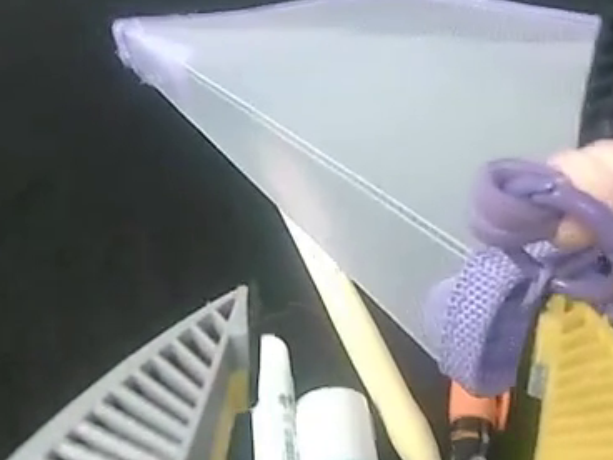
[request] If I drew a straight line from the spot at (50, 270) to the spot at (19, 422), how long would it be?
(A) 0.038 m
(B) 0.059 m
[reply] (B)
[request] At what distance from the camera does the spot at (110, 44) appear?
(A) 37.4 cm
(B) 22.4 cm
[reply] (A)
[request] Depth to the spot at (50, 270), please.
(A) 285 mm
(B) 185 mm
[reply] (A)
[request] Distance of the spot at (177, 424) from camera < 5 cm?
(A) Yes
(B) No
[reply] (B)
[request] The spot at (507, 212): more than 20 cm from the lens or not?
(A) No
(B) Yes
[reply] (A)
